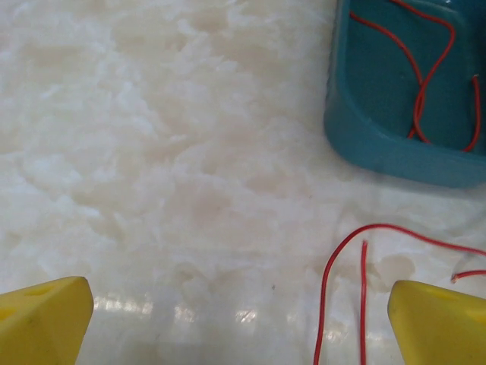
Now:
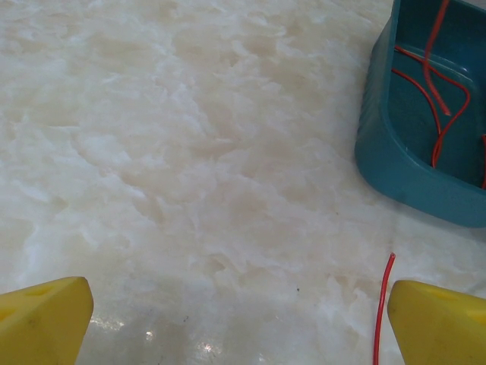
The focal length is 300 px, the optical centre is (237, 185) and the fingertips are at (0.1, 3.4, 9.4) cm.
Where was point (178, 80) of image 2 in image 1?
[122, 79]
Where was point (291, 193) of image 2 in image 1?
[257, 183]
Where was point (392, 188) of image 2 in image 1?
[366, 161]
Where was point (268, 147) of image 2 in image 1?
[228, 137]
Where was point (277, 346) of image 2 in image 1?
[256, 351]
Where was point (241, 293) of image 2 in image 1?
[212, 302]
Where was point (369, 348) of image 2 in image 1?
[355, 338]
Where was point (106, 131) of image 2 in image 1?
[52, 150]
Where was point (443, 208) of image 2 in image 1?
[426, 174]
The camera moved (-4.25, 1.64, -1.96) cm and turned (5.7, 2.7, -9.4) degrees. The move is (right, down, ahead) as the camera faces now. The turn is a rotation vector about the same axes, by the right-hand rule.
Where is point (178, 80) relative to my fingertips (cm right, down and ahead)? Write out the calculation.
In image 1: (122, 79)
Lens distortion: small
Without the rotation = (122, 79) rotated by (-5.7, -2.7, 9.4) degrees = (126, 92)
Disparity in x = 126 - 178 = -52 px
Pixels from centre = 126 - 237 = -111 px
Depth = (focal length × move right - pixels from centre × move ahead) / disparity = (300 × (-4.25) - (-111) × (-1.96)) / (-52) = (-1275 - 217.56) / (-52) = -1492.56 / (-52) = 28.7 cm
Right of the camera = (x - centre x) × depth / focal length = (178 - 237) × 28.7 / 300 = -5.6 cm
Down from the camera = (y - centre y) × depth / focal length = (80 - 185) × 28.7 / 300 = -10.0 cm
Offset = (right, down, depth) - fingertips = (-5.6, -10.0, 28.7) - (0.1, 3.4, 9.4) = (-5.7, -13.4, 19.3) cm
Between the fingers? no
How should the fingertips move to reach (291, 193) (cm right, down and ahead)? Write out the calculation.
In image 1: (257, 183)
Lens distortion: small
Without the rotation = (257, 183) rotated by (-5.7, -2.7, 9.4) degrees = (241, 215)
Disparity in x = 241 - 291 = -50 px
Pixels from centre = 241 - 237 = 4 px
Depth = (focal length × move right - pixels from centre × move ahead) / disparity = (300 × (-4.25) - 4 × (-1.96)) / (-50) = (-1275 - (-7.84)) / (-50) = -1267.16 / (-50) = 25.3 cm
Right of the camera = (x - centre x) × depth / focal length = (291 - 237) × 25.3 / 300 = 4.6 cm
Down from the camera = (y - centre y) × depth / focal length = (193 - 185) × 25.3 / 300 = 0.7 cm
Offset = (right, down, depth) - fingertips = (4.6, 0.7, 25.3) - (0.1, 3.4, 9.4) = (4.5, -2.7, 15.9) cm
Between the fingers? no
